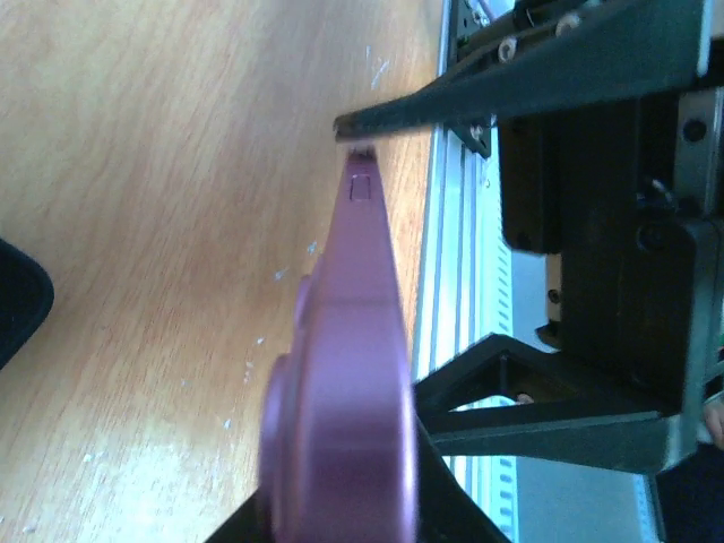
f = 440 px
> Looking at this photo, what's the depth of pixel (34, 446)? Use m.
0.135 metres.
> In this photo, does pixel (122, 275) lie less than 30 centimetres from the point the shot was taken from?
Yep.
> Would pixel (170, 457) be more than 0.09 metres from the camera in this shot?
Yep.
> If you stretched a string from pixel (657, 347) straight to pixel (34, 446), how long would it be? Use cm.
18.4 centimetres.
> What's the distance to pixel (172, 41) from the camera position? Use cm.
20.6 centimetres.
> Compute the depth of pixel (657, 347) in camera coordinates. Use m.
0.118 metres.
